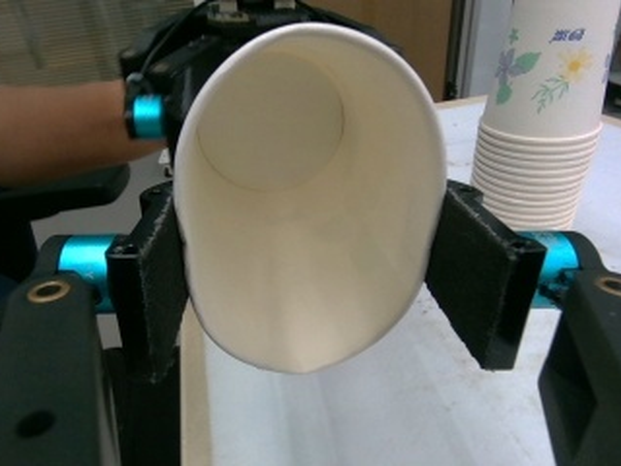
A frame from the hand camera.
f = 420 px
Query: Estimate how far from the lens the surface at (140, 113) is. Round it.
Result: about 13cm
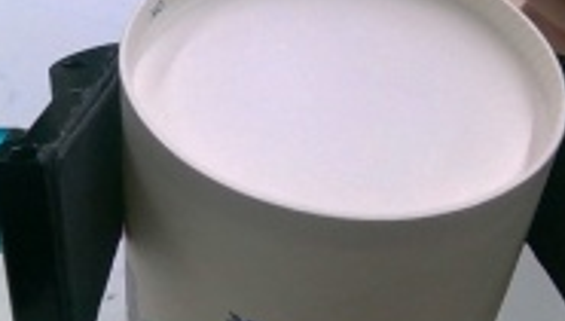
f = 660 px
Query: Estimate how far from the lens the surface at (77, 139) is. Round it.
Result: about 8cm
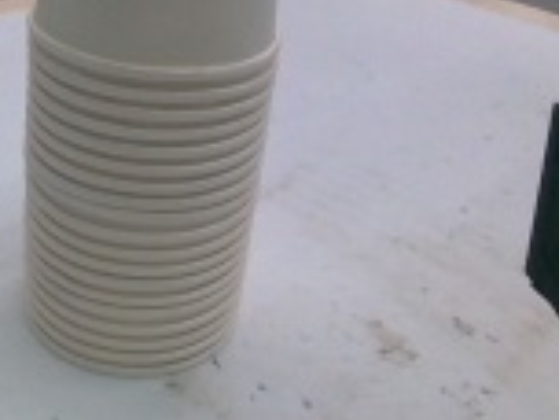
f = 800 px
Query: Estimate how far from the lens the surface at (553, 75) is. Round it.
Result: about 54cm
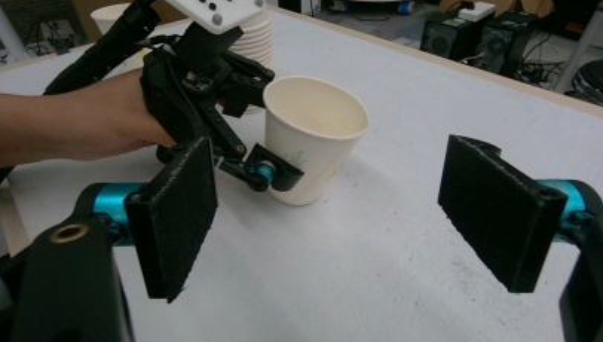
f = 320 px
Query: Estimate how far from the lens the surface at (178, 231) is. Round it.
Result: about 8cm
